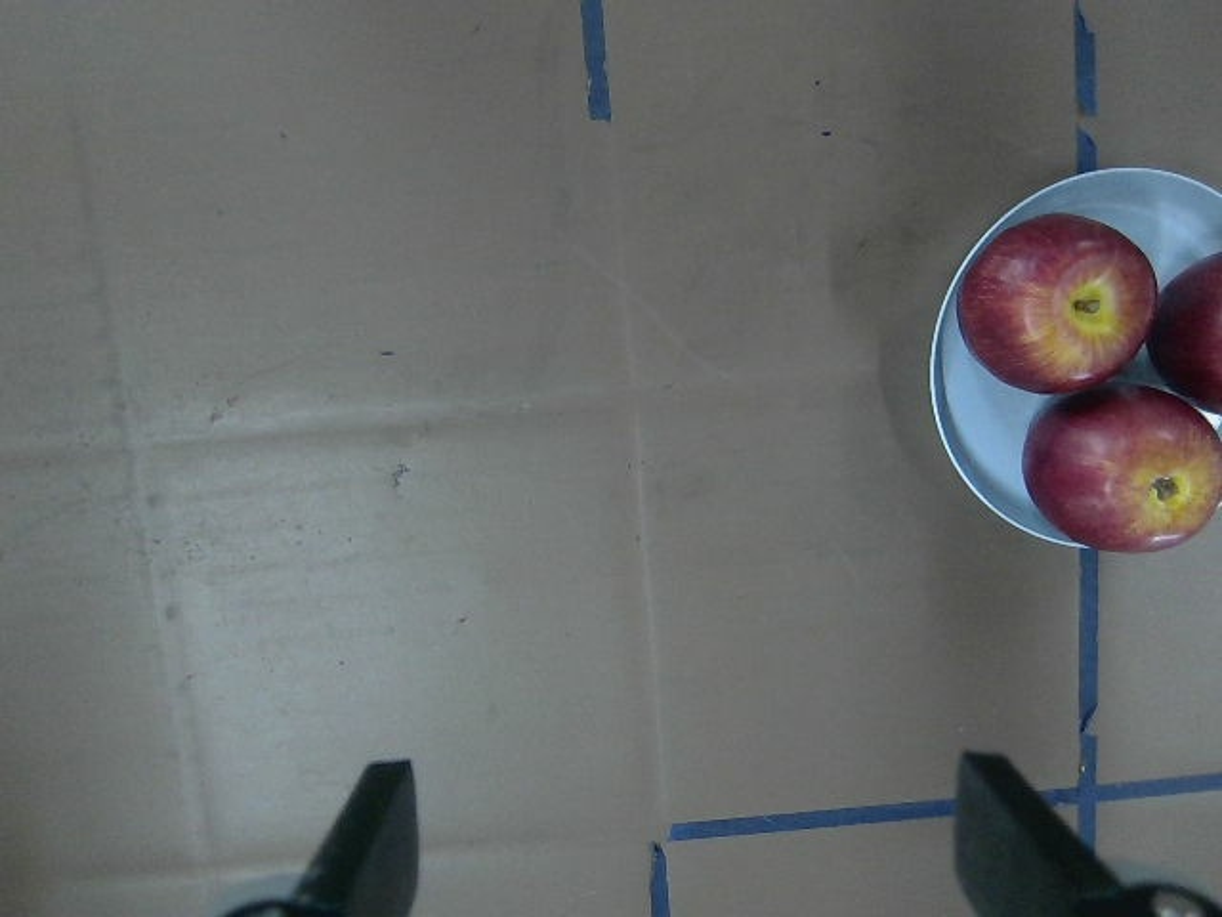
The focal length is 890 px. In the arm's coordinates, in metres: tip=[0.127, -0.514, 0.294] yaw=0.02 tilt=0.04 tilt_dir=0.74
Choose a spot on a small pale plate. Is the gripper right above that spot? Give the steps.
Small pale plate: at (1165, 211)
Going straight down, the gripper lands at: (628, 529)
Gap right in the image ≈ 0.262 m
Gap up in the image ≈ 0.151 m
Image right, in the arm's axes = (cos(yaw), sin(yaw)) = (cos(0.02), sin(0.02)) = (1.000, 0.020)
Image up, in the arm's axes = (-sin(yaw), cos(yaw)) = (-0.020, 1.000)
Move = gap right * image right + gap up * image up = 0.262 * (1.000, 0.020) + 0.151 * (-0.020, 1.000) = (0.259, 0.156) m
Target = tip + move = (0.127, -0.514) + (0.259, 0.156) = (0.386, -0.358) m
Length of the move = sqrt(0.259^2 + 0.156^2) = 0.302 m
Lined up (within 0.02 m)? 0.302 >= 0.02, so no
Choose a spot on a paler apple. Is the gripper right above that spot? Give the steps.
Paler apple: at (1058, 295)
Going straight down, the gripper lands at: (628, 529)
Gap right in the image ≈ 0.179 m
Gap up in the image ≈ 0.105 m
Image right, in the arm's axes = (cos(yaw), sin(yaw)) = (cos(0.02), sin(0.02)) = (1.000, 0.020)
Image up, in the arm's axes = (-sin(yaw), cos(yaw)) = (-0.020, 1.000)
Move = gap right * image right + gap up * image up = 0.179 * (1.000, 0.020) + 0.105 * (-0.020, 1.000) = (0.177, 0.109) m
Target = tip + move = (0.127, -0.514) + (0.177, 0.109) = (0.304, -0.405) m
Length of the move = sqrt(0.177^2 + 0.109^2) = 0.208 m
Lined up (within 0.02 m)? 0.208 >= 0.02, so no
